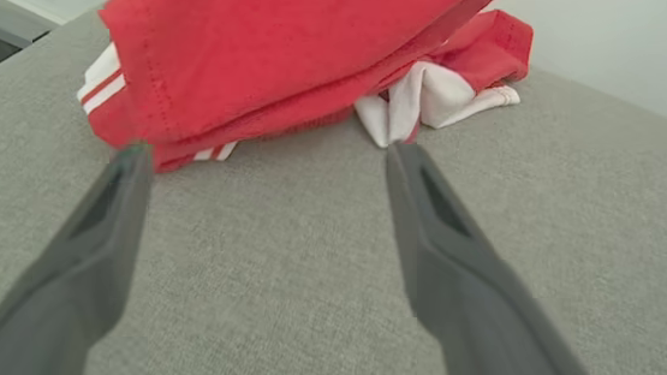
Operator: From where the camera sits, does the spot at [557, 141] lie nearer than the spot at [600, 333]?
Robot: No.
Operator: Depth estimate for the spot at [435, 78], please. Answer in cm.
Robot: 31 cm.
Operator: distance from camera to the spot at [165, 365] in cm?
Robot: 22 cm.
